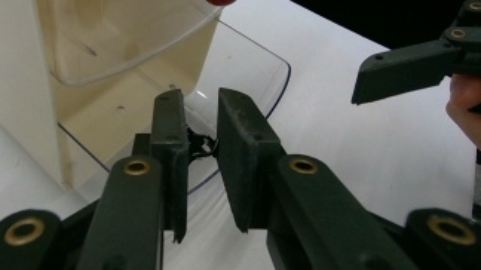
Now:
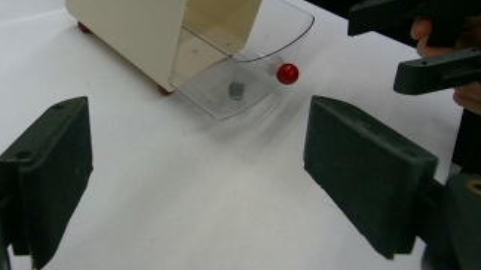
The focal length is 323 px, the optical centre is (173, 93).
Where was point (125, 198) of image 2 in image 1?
out of view
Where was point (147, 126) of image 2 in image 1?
hidden
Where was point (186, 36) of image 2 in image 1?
[70, 139]
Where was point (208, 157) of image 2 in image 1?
out of view
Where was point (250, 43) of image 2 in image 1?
[206, 72]
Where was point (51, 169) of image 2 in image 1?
on the gripper
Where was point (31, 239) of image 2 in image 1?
on the gripper
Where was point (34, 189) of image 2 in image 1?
on the gripper
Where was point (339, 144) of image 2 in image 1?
on the gripper
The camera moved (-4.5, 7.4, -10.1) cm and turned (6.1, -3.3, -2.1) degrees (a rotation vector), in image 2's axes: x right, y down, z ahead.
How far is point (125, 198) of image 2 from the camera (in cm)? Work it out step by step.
In image 1: out of view, so can't triangulate
Estimated depth ≈ 21.8 cm
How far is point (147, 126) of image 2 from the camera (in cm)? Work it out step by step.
In image 1: hidden, so can't triangulate
Estimated depth ≈ 26.8 cm
